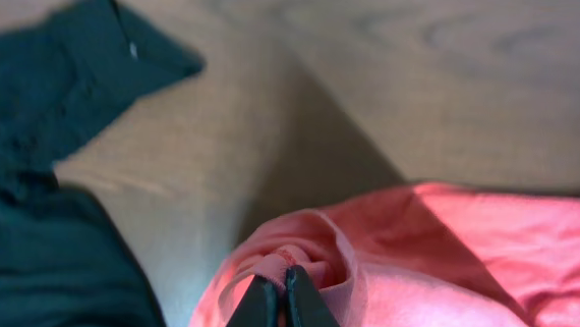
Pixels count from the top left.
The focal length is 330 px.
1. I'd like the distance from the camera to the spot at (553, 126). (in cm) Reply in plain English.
The camera is separated from the spot at (553, 126) by 44.0 cm.
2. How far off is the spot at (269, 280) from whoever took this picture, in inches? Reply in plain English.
From where the picture was taken, the spot at (269, 280) is about 3.2 in away.
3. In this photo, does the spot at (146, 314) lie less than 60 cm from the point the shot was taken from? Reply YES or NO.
YES
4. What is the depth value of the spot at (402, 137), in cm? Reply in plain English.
The spot at (402, 137) has a depth from the camera of 41.9 cm.
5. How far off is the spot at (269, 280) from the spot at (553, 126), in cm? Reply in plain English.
The distance of the spot at (553, 126) from the spot at (269, 280) is about 50.8 cm.
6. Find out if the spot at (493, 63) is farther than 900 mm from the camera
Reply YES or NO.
NO
